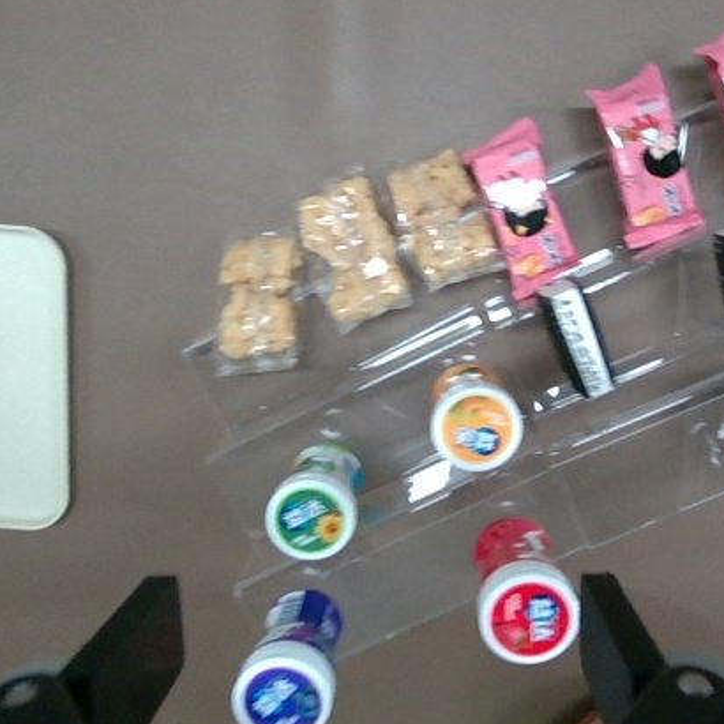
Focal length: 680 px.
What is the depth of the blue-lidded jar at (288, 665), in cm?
38.2
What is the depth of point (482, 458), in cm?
42.4
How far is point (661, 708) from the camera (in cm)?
9.0
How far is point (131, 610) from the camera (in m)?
0.121
